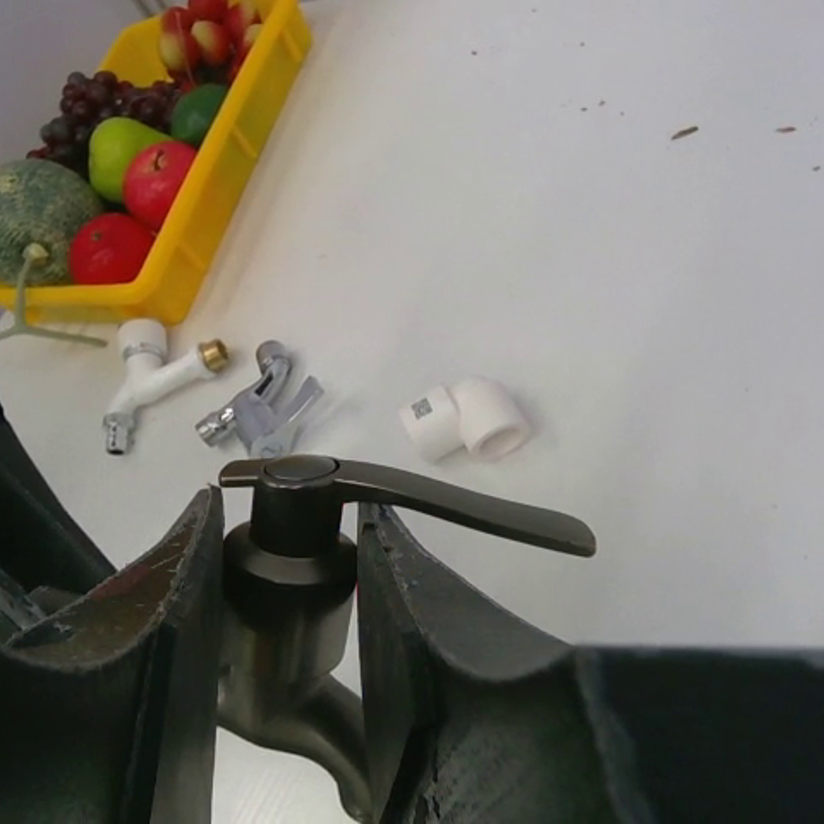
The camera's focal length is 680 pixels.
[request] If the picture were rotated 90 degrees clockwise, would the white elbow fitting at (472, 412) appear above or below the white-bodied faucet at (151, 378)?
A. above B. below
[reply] B
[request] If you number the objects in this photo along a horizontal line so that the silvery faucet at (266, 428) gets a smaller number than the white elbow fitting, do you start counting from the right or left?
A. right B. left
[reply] B
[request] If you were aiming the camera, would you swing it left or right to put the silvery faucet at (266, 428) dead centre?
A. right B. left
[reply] B
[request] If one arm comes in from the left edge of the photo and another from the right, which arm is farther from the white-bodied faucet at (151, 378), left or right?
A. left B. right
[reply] B
